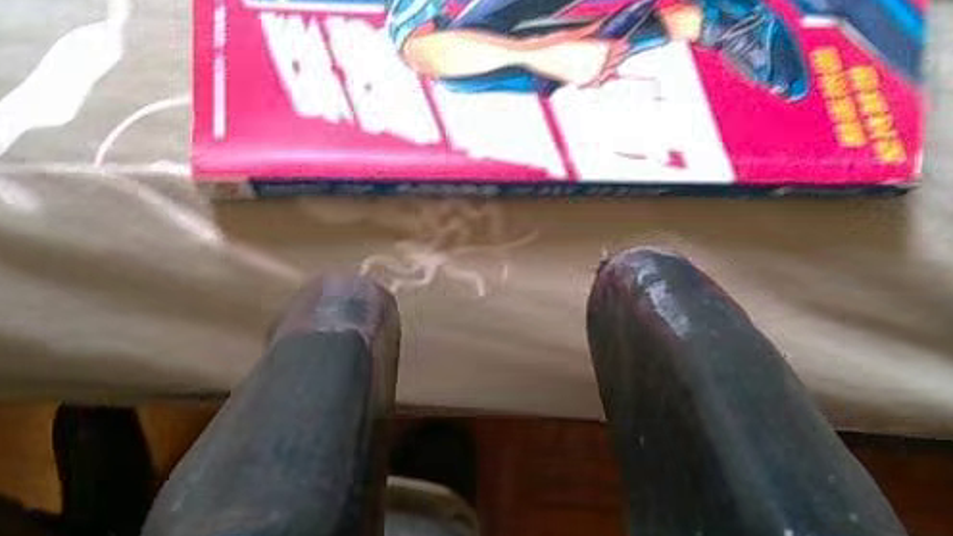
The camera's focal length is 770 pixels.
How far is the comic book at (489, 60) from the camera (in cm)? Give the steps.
Real span ≈ 20.9 cm
Opposite edges: (195, 60), (921, 60)
Span in the image = 921 - 195 = 726 px
Depth = focal length · real span / span in the image = 770 · 20.9 / 726 = 22.2 cm
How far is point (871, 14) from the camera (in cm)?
21.6
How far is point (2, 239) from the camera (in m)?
0.241
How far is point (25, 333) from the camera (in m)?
0.260
